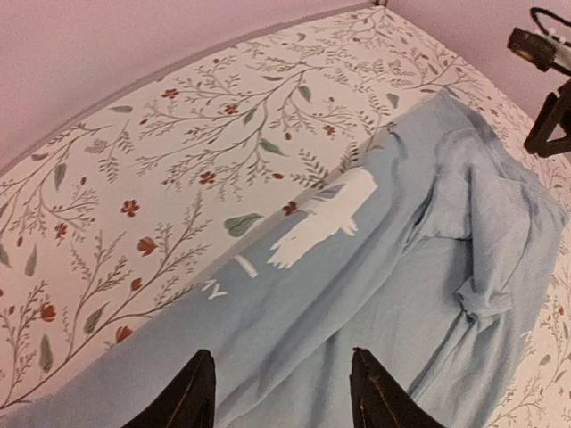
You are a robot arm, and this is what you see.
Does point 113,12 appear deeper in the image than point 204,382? Yes
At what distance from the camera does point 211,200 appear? About 10.1 in
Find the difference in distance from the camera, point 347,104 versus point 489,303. About 4.2 in
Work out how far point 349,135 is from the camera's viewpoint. About 12.4 in
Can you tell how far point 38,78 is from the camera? About 8.8 in
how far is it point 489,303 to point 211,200 About 10.8 in
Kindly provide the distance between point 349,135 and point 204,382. About 11.1 in
